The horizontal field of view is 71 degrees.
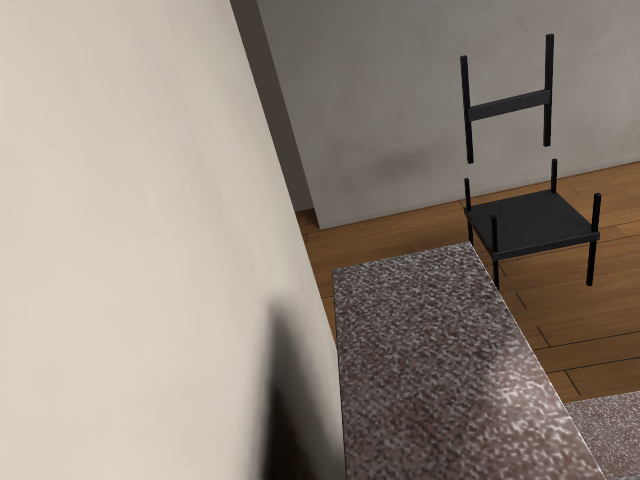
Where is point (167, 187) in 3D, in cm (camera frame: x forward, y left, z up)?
(40.1, 13.7, 4.7)

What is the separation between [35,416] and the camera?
0.21m

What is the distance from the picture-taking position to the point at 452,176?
334.3 centimetres

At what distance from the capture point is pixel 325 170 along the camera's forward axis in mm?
3300

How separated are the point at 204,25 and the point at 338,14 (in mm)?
2396

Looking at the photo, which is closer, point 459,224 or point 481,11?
point 481,11

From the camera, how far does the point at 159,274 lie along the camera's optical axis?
0.35m

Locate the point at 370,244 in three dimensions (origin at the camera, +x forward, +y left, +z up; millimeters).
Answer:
(3217, -364, -32)

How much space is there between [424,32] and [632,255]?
1.80 meters

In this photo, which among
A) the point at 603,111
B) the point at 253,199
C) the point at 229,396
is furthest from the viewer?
the point at 603,111

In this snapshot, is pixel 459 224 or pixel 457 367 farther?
pixel 459 224

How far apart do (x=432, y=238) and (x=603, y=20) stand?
171.9 centimetres

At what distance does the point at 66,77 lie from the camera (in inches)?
11.24

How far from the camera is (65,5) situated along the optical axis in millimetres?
302

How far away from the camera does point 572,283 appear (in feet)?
7.97

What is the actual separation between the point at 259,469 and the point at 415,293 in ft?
0.84

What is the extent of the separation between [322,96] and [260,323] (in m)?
2.65

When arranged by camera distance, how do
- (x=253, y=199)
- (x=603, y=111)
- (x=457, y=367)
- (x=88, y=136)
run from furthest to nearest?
(x=603, y=111) → (x=253, y=199) → (x=457, y=367) → (x=88, y=136)

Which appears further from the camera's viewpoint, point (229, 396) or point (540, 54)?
point (540, 54)

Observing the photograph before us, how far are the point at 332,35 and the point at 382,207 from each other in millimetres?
1292

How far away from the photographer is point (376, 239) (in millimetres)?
3253

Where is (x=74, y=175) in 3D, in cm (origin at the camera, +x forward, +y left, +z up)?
(27.2, 15.0, 3.9)

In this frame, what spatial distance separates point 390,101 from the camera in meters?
3.04
